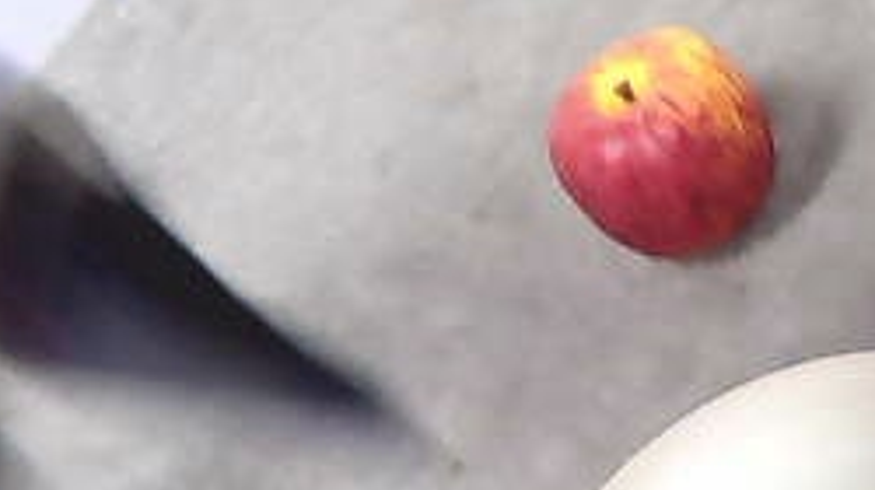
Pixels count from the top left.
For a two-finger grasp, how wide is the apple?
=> 3.0 inches.
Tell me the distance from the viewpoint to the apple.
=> 20.3 inches.
